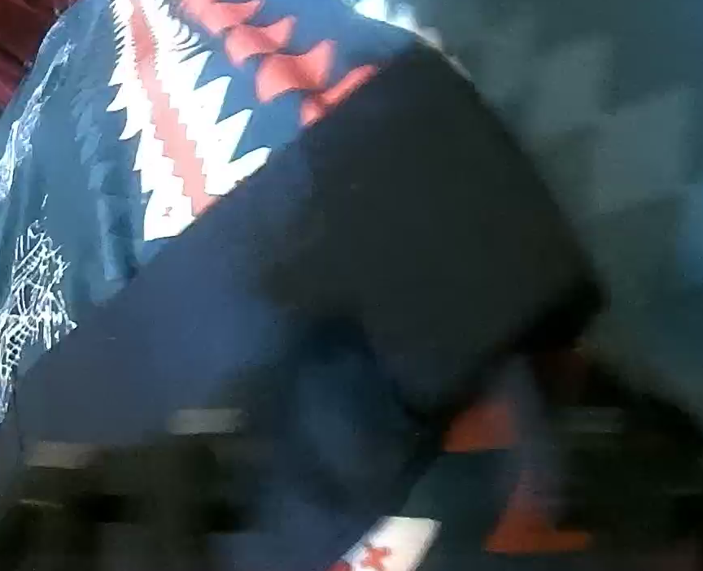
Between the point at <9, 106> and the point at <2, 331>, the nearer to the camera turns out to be the point at <2, 331>.
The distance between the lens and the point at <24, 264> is 30.6 cm.
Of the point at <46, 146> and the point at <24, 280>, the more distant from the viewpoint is the point at <46, 146>.
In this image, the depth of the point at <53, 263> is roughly 26.2 cm.
